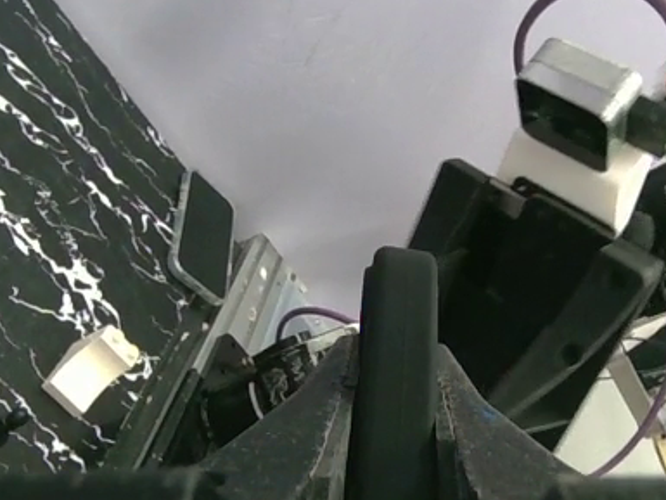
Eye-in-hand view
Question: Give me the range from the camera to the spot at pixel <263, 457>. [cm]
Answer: 8.3 centimetres or so.

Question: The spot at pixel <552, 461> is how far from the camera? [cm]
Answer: It's about 7.8 centimetres away.

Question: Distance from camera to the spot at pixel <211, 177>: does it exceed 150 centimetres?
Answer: no

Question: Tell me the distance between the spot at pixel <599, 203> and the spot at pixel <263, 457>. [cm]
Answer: They're about 21.7 centimetres apart.

